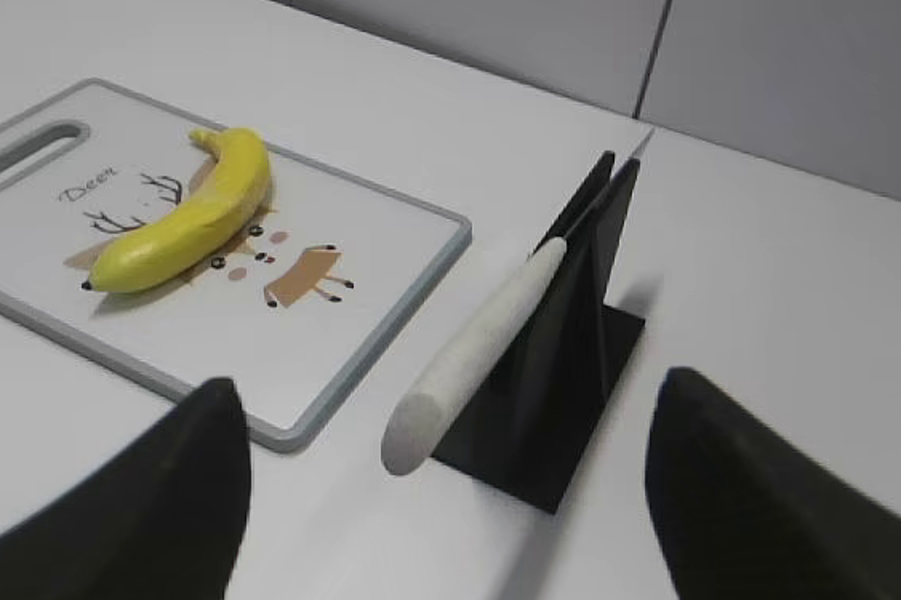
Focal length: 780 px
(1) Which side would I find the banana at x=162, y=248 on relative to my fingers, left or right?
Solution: Should be left.
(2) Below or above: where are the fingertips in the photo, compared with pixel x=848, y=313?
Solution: The fingertips appear below pixel x=848, y=313 in the photo.
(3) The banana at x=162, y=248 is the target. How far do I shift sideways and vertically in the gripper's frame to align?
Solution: Shift 6.7 in to the left and 4.3 in down.
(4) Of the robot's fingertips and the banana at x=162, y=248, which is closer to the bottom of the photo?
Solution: The robot's fingertips are nearer the bottom of the photo than the banana at x=162, y=248.
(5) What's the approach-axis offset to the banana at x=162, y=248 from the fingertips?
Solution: I'd say 13.6 in.
